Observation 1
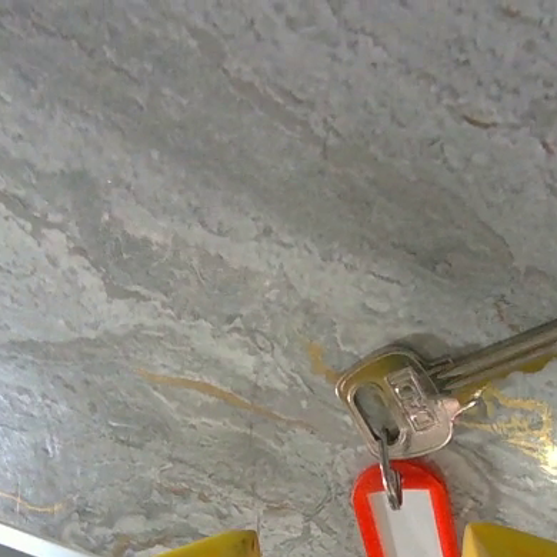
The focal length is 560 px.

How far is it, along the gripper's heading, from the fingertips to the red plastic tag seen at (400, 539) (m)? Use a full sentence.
For the fingertips to be even with the red plastic tag seen at (400, 539), the arm must advance 0.031 m.
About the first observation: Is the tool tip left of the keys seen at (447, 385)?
yes
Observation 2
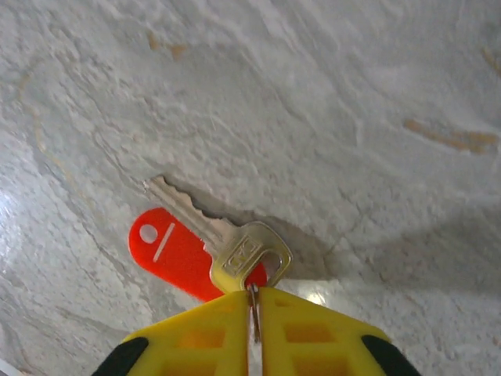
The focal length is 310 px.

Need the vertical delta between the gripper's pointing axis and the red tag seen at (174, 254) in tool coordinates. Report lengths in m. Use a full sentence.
In the tool frame, the up-or-down offset from the tool line to the red tag seen at (174, 254) is 0.008 m up.
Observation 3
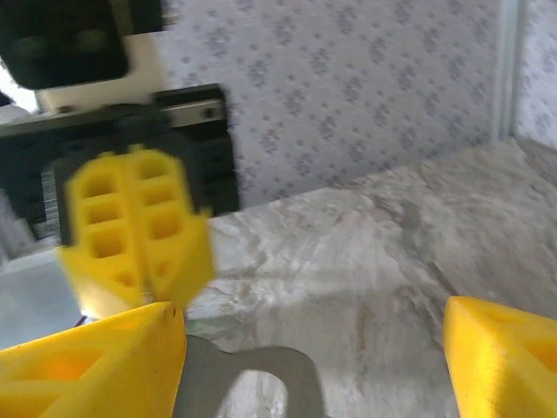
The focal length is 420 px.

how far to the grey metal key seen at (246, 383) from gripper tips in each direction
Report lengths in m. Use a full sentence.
Reaching the grey metal key seen at (246, 383) means the fingers travel 0.067 m to the left, 0.326 m down and 0.228 m forward.
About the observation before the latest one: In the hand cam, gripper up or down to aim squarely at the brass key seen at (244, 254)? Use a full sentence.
In the wrist camera image, pointing straight at the brass key seen at (244, 254) requires the gripper to move up.
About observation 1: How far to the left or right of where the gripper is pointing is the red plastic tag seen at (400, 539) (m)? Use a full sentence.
The lateral move that lines the hand up with the red plastic tag seen at (400, 539) is 0.010 m to the right.
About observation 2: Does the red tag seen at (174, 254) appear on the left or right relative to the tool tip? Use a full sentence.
With the gripper as reference, the red tag seen at (174, 254) sits to the left.
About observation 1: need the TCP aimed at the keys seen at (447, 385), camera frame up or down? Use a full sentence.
Going by the hand-eye camera, the hand must shift toward the keys seen at (447, 385) up.
